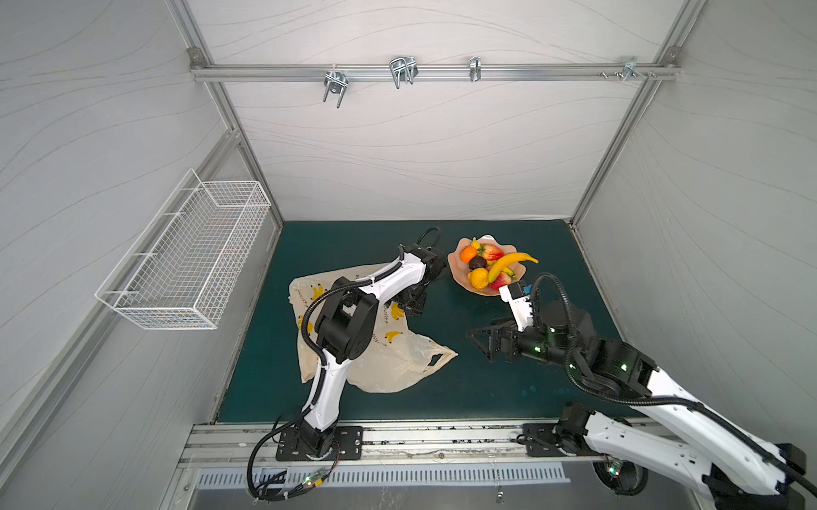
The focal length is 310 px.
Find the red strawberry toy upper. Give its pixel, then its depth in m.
(491, 252), 1.041 m
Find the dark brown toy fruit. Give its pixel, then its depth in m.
(478, 262), 1.055 m
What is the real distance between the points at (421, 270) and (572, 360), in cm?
33.2
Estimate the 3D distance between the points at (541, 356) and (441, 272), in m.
0.35
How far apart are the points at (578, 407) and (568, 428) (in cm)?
5.0
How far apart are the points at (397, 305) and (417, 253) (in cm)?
20.6
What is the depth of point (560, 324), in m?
0.49
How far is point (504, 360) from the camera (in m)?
0.58
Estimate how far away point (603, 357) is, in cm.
49.2
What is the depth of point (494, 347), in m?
0.57
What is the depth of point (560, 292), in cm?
45.8
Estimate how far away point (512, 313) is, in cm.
59.4
